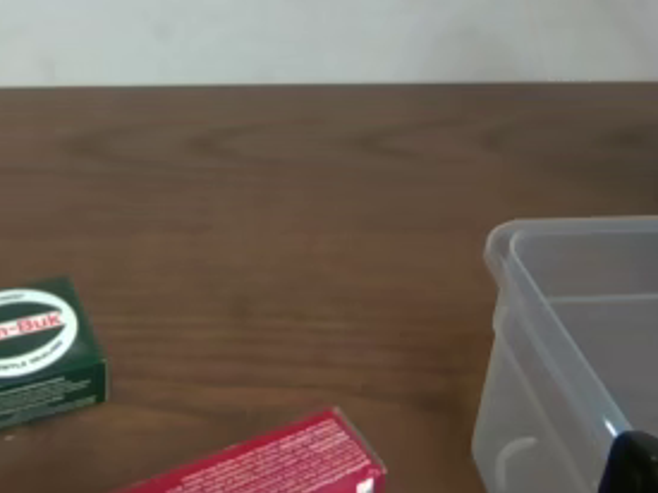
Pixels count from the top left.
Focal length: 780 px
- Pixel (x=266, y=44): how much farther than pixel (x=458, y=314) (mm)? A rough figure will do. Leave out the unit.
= 197
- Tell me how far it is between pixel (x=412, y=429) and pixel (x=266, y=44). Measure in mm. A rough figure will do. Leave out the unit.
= 362
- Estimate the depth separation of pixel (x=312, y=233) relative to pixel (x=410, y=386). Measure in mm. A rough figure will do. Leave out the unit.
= 92
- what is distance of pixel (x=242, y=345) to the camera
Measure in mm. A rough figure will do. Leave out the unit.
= 363
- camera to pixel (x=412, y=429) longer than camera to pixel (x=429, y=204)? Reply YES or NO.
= NO
